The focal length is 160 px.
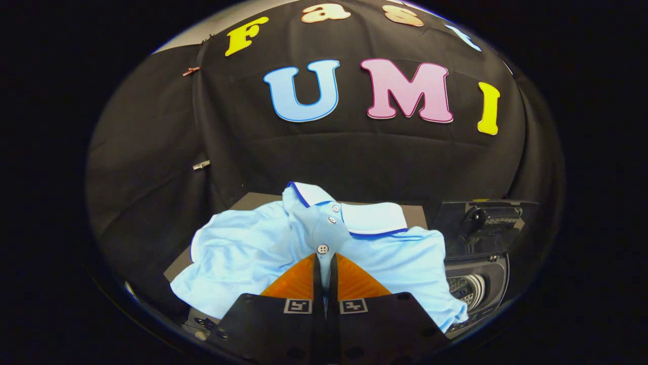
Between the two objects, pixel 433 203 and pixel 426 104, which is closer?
pixel 426 104

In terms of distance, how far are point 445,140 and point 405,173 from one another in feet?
0.864

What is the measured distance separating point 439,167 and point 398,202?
293 millimetres

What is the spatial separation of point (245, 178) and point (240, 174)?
0.047 m

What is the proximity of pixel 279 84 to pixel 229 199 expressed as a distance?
852 millimetres

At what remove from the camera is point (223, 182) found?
0.885 meters

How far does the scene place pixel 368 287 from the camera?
3.29 inches

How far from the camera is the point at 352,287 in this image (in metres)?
0.085

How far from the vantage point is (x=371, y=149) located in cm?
67.6

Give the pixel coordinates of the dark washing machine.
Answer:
(478,284)

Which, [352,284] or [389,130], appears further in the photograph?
[389,130]

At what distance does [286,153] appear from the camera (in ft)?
2.558

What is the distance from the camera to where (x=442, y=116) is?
0.498 meters

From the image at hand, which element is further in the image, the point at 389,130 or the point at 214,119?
the point at 214,119

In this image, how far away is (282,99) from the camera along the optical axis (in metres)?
0.624

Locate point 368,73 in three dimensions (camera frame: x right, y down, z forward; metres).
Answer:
(0.162, -0.519, 0.490)

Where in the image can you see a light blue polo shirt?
[243, 254]

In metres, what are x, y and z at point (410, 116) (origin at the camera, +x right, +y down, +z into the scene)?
(0.337, -0.323, 0.550)

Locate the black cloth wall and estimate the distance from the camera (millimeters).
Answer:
(354, 157), 715 millimeters

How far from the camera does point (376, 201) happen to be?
80.7 centimetres
